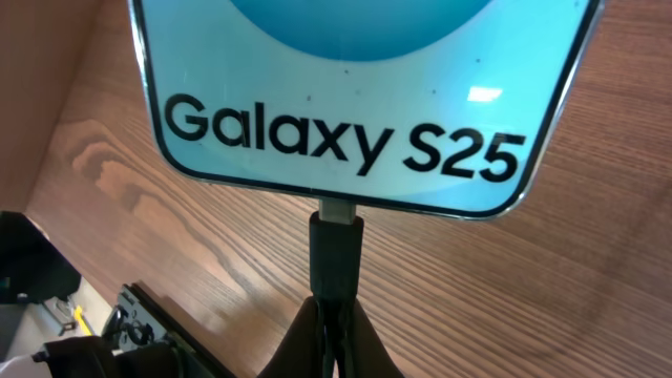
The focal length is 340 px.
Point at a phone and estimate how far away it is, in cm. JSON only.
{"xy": [374, 103], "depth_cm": 6.0}
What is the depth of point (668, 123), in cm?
24.9
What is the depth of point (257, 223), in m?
0.406
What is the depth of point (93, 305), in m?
1.912
